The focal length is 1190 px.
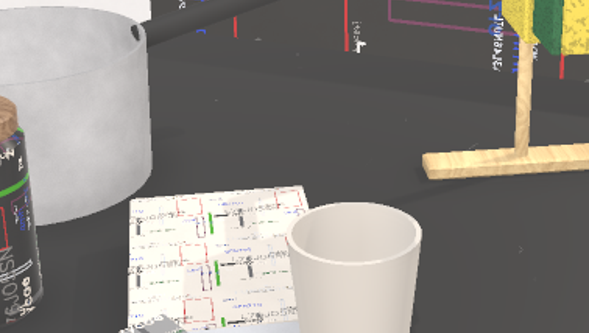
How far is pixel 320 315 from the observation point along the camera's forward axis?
0.63 meters

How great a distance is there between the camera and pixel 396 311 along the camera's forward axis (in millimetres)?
634

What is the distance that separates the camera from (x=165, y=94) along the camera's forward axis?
1155mm

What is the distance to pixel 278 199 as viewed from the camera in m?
0.85

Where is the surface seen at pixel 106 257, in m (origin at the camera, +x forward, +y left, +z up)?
(0.857, 0.134, -0.065)

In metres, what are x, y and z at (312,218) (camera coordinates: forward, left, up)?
(0.667, -0.010, -0.029)

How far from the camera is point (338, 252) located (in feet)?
2.24

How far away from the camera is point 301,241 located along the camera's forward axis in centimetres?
66.2

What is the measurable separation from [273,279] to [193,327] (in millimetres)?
70

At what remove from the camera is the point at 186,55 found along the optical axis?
1260mm

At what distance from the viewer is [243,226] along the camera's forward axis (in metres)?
0.82

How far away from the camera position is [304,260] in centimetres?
62.2

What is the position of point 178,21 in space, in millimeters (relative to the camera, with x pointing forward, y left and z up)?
(986, 97, 121)
